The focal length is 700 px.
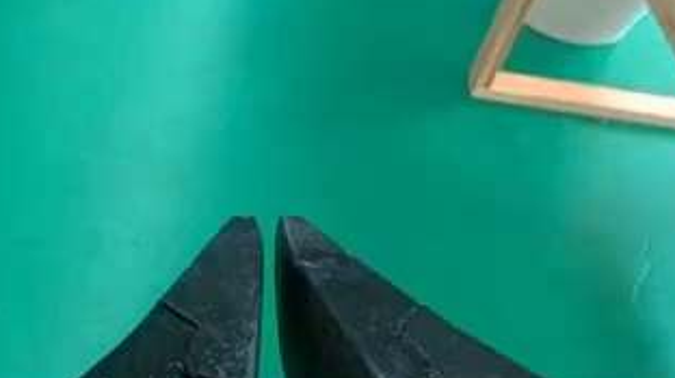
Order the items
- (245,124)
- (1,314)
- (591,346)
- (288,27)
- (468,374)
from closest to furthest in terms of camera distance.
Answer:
1. (468,374)
2. (1,314)
3. (591,346)
4. (245,124)
5. (288,27)

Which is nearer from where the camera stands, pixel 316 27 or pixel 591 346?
pixel 591 346

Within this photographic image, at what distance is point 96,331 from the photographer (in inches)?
11.51

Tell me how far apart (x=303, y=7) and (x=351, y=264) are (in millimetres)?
421

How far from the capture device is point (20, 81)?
38.0 centimetres

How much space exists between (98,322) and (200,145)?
121 millimetres

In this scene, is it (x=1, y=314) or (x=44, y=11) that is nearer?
(x=1, y=314)

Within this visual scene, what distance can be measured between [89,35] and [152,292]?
194 millimetres

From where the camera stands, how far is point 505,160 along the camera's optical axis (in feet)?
1.39

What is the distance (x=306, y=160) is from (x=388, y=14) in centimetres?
16.6

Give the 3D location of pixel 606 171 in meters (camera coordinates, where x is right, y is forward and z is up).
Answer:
(0.152, 0.438, 0.011)

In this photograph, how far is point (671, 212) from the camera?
424mm

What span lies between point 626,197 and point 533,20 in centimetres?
15.7

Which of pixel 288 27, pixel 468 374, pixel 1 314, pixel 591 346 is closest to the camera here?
pixel 468 374

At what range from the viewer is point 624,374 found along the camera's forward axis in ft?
1.10

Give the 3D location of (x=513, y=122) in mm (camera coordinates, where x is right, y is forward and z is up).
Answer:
(105, 452, 42)

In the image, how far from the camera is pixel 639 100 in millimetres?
481

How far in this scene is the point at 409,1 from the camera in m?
0.52

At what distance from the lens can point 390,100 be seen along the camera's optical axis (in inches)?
17.32

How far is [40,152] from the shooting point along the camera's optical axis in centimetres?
35.0

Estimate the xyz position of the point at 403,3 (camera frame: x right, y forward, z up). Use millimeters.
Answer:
(46, 516, 135)

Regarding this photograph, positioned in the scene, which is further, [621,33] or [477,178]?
[621,33]

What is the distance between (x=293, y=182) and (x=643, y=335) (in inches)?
7.00
